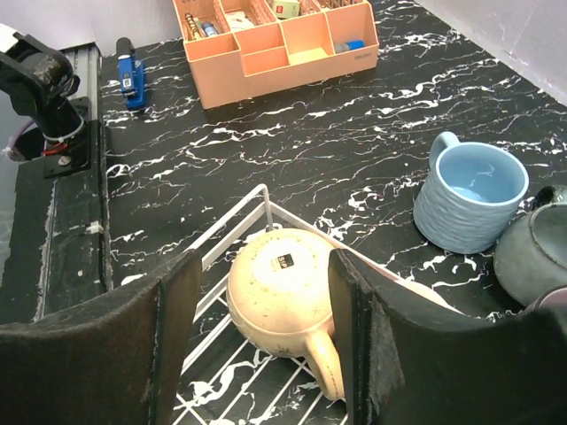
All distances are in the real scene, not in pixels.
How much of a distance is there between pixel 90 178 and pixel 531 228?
0.562m

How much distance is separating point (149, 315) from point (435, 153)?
0.421 metres

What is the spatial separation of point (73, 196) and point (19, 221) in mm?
77

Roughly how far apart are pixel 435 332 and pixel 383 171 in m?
0.443

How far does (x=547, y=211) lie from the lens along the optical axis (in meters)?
0.327

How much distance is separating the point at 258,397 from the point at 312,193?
10.02 inches

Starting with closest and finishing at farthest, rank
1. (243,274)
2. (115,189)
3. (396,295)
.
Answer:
(396,295), (243,274), (115,189)

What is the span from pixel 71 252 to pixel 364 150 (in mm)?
421

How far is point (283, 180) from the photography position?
0.487m

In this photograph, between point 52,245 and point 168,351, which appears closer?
point 168,351

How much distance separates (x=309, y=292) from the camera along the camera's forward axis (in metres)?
0.244

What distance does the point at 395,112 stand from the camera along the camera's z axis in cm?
55.4

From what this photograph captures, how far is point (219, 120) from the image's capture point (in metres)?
0.577

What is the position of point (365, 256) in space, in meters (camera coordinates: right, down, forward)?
(0.095, 0.047, 0.407)

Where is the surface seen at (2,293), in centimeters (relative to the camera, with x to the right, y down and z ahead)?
(-33.9, 9.3, 41.4)

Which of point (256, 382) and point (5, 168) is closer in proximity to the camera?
point (256, 382)

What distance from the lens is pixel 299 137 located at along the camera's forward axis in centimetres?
53.7

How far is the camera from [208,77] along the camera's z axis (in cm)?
55.6

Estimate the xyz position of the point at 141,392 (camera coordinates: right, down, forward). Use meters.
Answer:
(-0.036, 0.045, 0.088)

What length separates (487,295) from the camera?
1.202 feet

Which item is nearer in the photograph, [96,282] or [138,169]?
[96,282]

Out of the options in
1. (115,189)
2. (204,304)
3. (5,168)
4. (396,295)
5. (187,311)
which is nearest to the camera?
(396,295)

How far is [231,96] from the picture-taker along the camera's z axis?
594 millimetres
